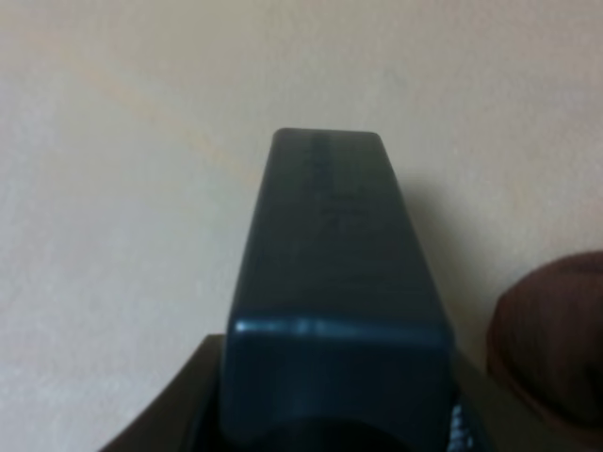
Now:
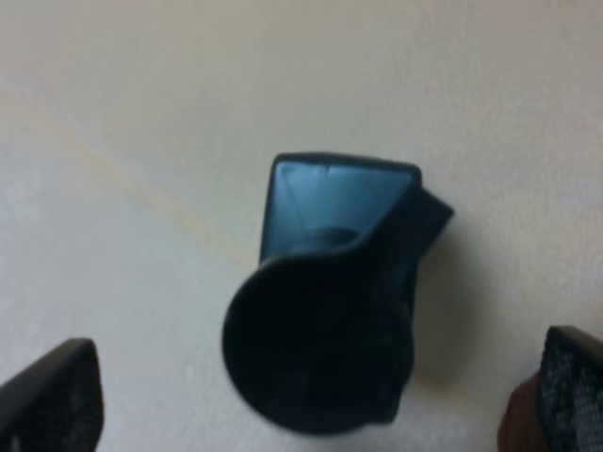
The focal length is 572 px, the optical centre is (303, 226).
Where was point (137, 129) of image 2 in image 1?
[142, 53]
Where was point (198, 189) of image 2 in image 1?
[202, 111]
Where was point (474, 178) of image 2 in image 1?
[464, 93]
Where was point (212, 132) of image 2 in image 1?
[214, 54]
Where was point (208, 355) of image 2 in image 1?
[217, 268]
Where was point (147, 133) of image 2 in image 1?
[152, 57]
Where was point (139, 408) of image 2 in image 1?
[154, 318]
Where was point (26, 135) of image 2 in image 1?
[38, 61]
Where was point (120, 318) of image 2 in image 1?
[133, 235]
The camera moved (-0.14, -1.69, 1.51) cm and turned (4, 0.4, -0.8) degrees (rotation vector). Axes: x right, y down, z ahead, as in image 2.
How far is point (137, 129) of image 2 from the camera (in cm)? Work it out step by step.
Match in image 1: (142, 53)
Lens distortion: small
Without the rotation = (142, 53) rotated by (-4, -0.4, 0.8) degrees = (143, 93)
Disparity in y = 93 − 129 = -36 px
Pixels from centre = 93 − 226 = -133 px
Depth = (focal length × move down − pixels from centre × move ahead) ÷ disparity = (572 × (-1.69) − (-133) × 1.51) ÷ (-36) = (-966.68 − (-200.83)) ÷ (-36) = -765.85 ÷ (-36) = 21.3 cm
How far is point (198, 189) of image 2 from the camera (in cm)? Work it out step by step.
Match in image 1: (202, 111)
Lens distortion: small
Without the rotation = (202, 111) rotated by (-4, -0.4, 0.8) degrees = (200, 151)
Disparity in y = 151 − 189 = -38 px
Pixels from centre = 151 − 226 = -75 px
Depth = (focal length × move down − pixels from centre × move ahead) ÷ disparity = (572 × (-1.69) − (-75) × 1.51) ÷ (-38) = (-966.68 − (-113.25)) ÷ (-38) = -853.43 ÷ (-38) = 22.5 cm
